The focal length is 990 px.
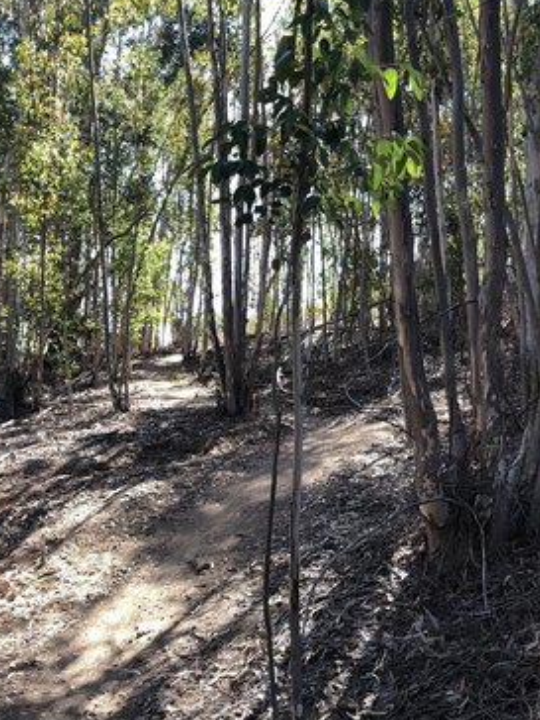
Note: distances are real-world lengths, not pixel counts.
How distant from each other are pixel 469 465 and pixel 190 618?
1.92m

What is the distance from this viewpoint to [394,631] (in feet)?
14.7

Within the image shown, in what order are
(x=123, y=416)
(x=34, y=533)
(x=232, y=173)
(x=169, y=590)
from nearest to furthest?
(x=232, y=173) → (x=169, y=590) → (x=34, y=533) → (x=123, y=416)

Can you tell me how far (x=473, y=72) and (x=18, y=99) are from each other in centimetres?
651

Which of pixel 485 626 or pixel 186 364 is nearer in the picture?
pixel 485 626

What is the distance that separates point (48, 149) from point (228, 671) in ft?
29.7

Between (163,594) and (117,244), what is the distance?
8.93m

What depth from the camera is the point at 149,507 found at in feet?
25.5

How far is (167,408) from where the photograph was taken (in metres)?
12.2

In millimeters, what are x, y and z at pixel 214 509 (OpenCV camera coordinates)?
(-423, 1143, 7525)

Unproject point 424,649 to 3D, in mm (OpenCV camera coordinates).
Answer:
(670, 1259, 4230)

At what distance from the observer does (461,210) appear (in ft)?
16.0

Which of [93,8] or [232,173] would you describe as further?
[93,8]

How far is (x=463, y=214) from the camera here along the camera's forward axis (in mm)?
4890

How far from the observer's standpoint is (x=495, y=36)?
14.2 feet

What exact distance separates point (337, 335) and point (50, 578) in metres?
7.49

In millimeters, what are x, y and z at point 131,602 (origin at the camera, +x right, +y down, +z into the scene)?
(-855, 1497, 6061)

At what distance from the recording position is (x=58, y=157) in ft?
40.8

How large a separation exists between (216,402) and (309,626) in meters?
7.04

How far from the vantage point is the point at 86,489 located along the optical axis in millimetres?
8521

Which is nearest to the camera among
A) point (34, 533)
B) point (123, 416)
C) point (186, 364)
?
point (34, 533)

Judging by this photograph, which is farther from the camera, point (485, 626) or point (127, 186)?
point (127, 186)

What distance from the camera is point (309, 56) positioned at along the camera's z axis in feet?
9.41
